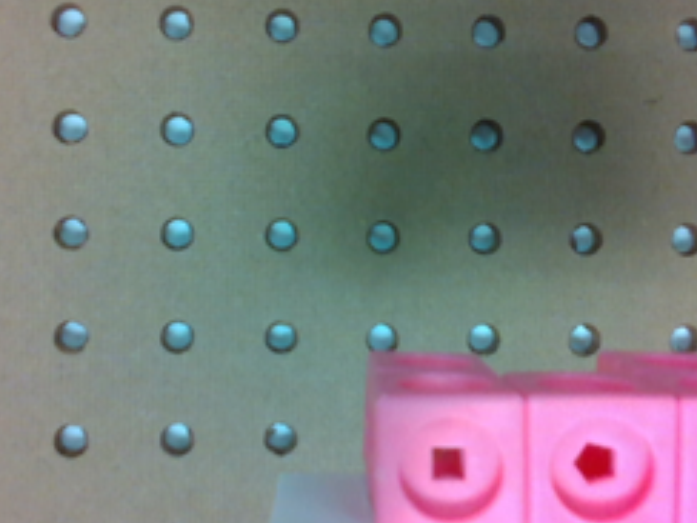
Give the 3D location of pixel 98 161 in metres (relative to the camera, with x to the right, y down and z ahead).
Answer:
(-0.060, -0.024, 0.212)

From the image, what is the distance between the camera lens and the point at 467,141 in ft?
0.71

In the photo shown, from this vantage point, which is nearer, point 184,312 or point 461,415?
point 461,415

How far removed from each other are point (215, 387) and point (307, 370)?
0.02 meters

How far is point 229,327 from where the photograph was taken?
0.708 feet

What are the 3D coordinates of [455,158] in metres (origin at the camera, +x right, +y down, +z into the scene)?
(0.027, -0.025, 0.216)

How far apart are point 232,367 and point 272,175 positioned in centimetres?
4.8

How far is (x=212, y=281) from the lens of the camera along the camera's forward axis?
0.706 feet

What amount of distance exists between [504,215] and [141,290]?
3.59 inches

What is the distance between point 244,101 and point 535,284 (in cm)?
8.5

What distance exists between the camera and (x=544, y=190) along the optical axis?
21.8 cm

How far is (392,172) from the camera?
0.22 metres

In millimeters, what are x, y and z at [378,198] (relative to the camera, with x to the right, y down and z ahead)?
(7, -16, 216)

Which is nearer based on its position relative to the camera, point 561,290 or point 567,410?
point 567,410

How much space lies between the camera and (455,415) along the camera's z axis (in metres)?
0.12

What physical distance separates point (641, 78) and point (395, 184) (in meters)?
0.07

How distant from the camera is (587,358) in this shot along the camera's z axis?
0.22 m

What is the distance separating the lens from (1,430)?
0.21m

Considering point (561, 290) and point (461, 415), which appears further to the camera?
point (561, 290)

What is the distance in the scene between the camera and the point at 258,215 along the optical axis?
21.5 centimetres

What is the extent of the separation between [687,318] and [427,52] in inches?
3.66
